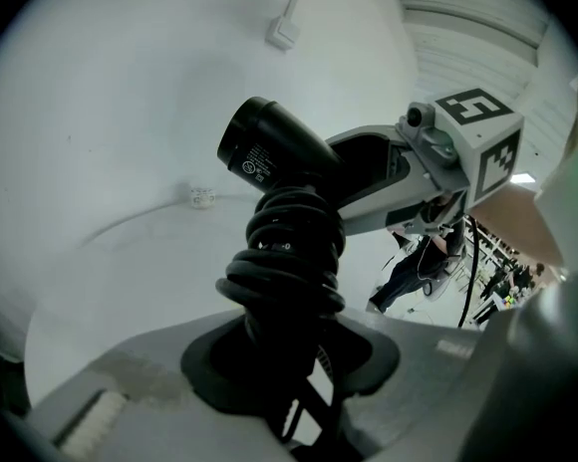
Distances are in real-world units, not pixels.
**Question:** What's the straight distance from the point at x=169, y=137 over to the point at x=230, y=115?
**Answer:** About 18.1 cm

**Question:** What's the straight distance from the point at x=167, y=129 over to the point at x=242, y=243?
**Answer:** About 34.7 cm

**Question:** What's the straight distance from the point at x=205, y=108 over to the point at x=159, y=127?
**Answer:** About 12.9 cm

